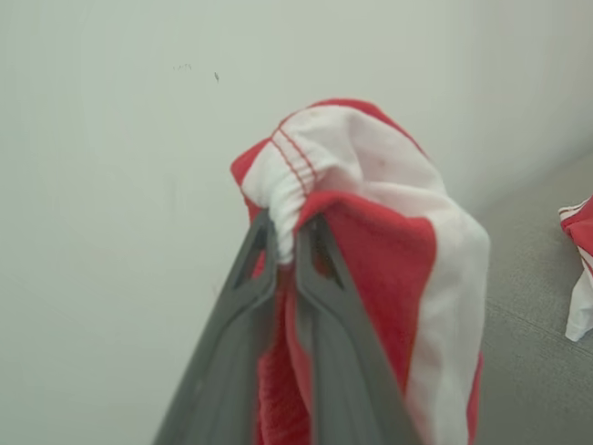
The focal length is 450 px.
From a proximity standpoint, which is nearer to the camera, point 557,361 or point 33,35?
point 33,35

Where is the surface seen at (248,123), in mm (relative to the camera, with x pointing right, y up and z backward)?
(-55, 116, -510)

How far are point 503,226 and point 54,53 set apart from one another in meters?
0.568

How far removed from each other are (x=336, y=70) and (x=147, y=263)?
0.331 m

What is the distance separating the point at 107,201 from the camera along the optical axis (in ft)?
1.472

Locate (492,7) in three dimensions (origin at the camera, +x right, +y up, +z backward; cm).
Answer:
(30.5, 33.4, -67.2)

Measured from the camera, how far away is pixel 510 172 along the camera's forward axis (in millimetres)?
845

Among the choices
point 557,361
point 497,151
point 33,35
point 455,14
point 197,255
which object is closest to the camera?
point 33,35

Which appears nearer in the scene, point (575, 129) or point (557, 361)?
point (557, 361)

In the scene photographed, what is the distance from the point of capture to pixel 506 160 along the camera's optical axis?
0.826m

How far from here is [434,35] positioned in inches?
24.68

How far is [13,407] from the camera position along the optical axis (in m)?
0.456

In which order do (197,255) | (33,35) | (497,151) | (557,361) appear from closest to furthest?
(33,35), (557,361), (197,255), (497,151)

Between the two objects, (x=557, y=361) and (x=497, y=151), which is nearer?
(x=557, y=361)

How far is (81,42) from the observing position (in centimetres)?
38.8

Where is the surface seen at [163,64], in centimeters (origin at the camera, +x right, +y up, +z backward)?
(-13.3, 16.1, -43.5)

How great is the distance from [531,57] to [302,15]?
0.489 metres

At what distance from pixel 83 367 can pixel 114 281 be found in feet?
0.351

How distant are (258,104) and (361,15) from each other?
180mm

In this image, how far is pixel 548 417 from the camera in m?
0.447

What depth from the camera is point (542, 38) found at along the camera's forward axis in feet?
2.516

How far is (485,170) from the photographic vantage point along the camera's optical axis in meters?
0.798

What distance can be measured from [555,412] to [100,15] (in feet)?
1.906
